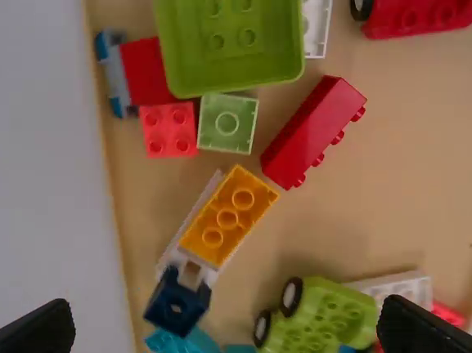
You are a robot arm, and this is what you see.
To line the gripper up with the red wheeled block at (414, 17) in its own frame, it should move 0.10 m right and 0.08 m up.
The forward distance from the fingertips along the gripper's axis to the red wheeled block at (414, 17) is 0.11 m.
